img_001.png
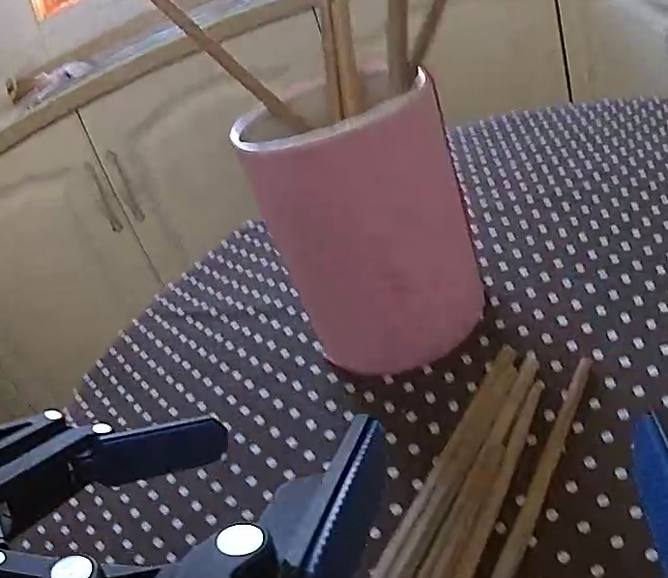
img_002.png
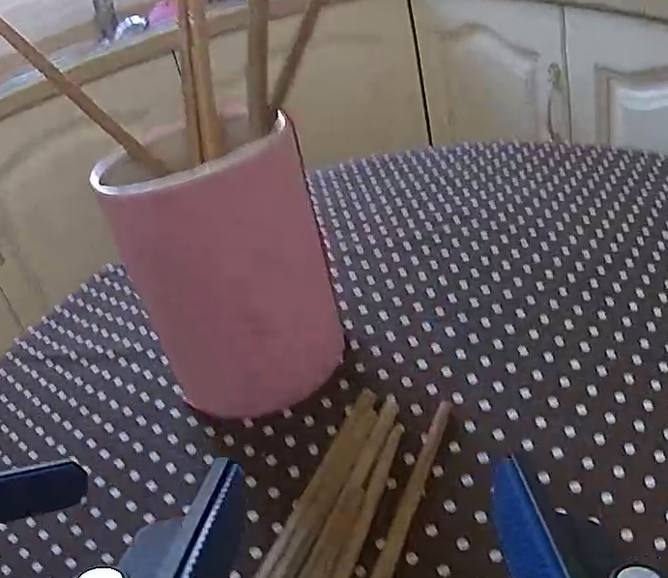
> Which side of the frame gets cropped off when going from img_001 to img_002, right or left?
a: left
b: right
a
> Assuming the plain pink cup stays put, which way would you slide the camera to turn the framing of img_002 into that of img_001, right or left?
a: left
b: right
a
